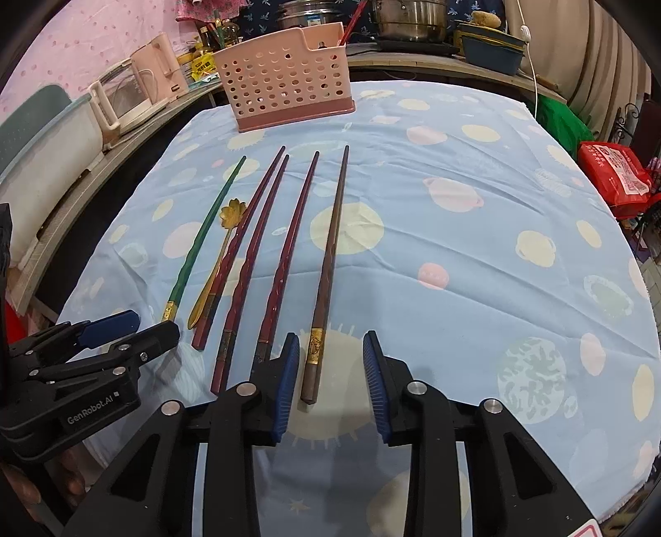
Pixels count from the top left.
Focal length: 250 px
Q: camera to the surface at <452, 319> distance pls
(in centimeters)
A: 13.0 centimeters
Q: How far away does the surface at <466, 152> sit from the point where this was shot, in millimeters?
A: 218 millimeters
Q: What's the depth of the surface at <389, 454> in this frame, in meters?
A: 0.098 meters
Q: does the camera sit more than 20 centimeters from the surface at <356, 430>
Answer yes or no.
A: no
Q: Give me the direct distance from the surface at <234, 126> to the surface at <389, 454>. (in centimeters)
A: 48.0 centimeters
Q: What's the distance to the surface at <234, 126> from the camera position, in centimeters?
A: 36.5 centimeters
